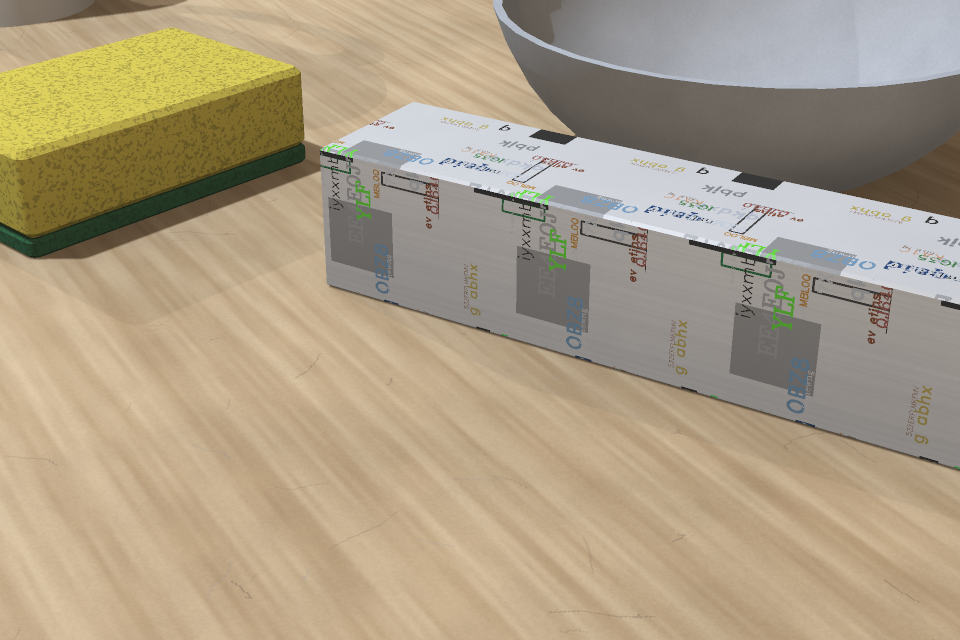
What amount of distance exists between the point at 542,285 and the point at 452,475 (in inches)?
2.62

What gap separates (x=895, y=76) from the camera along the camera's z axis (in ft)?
1.75

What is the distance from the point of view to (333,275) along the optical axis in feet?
1.40

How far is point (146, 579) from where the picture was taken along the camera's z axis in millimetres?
311

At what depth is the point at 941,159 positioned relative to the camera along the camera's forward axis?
0.52 meters

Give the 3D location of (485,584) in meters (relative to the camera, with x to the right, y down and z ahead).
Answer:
(0.001, 0.054, 0.309)

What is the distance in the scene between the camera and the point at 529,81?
1.589ft

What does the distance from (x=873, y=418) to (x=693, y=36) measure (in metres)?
0.25

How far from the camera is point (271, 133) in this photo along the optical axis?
1.640 feet

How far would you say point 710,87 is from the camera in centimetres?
42.1

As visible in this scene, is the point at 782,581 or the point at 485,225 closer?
the point at 782,581

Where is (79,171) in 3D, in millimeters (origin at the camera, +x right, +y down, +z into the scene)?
(-119, -44, 448)

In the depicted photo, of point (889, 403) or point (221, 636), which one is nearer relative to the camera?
point (221, 636)

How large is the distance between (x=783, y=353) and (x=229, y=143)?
210mm

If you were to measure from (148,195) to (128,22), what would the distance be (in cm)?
21.8

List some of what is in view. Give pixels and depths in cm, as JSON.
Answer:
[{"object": "sponge", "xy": [137, 134], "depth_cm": 46.0}]

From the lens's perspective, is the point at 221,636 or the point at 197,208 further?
the point at 197,208

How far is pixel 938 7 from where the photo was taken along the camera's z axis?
531 mm
